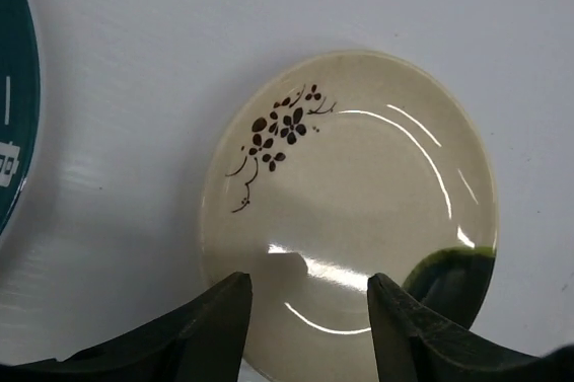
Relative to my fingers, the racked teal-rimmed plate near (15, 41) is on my left.
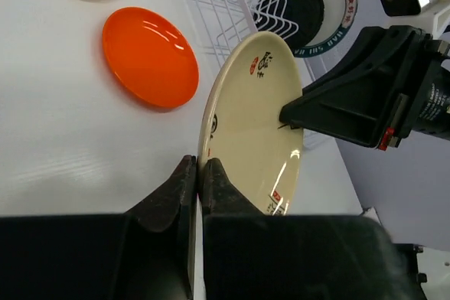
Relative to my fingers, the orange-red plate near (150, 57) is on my left.
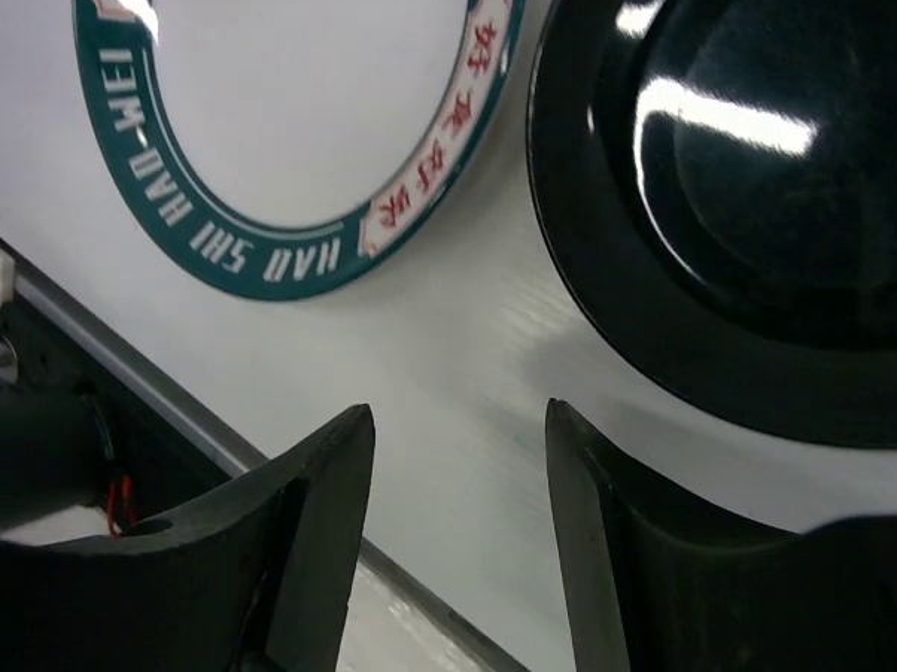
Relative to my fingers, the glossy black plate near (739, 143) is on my right.
